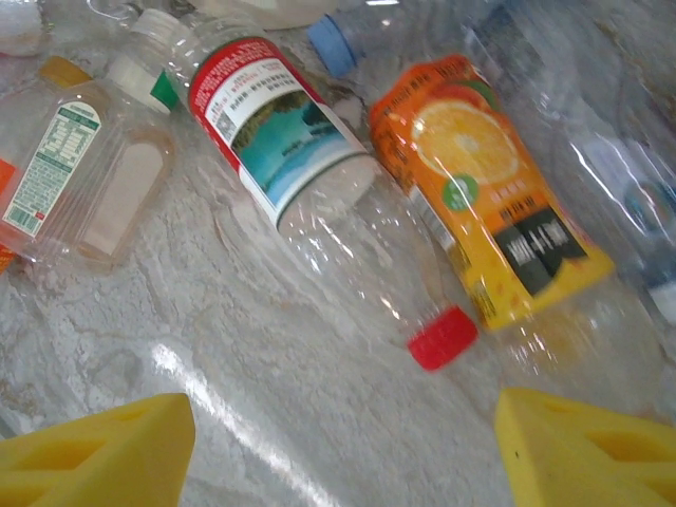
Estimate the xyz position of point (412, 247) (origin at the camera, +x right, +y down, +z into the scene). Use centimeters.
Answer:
(4.0, -0.3, 22.9)

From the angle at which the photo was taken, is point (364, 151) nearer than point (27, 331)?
Yes

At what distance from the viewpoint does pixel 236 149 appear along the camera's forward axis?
0.205m

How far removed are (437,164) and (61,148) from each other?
0.656ft

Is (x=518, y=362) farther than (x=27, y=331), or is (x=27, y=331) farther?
(x=27, y=331)

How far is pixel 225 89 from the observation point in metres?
0.204

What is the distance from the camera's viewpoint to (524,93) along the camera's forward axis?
195 mm

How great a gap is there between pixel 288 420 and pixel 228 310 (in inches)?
2.92

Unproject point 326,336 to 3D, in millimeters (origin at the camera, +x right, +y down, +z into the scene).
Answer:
(-7, 47, 238)

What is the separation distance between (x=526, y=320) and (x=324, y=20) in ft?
0.605

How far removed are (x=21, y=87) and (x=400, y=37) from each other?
0.926 feet

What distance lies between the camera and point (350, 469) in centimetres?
22.3

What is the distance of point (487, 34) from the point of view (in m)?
0.204

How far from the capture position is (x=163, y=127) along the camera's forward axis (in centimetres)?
27.6

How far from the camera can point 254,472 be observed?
0.232 meters

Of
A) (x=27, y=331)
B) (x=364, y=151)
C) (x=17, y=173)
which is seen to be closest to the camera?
(x=364, y=151)

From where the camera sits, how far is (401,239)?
0.223m
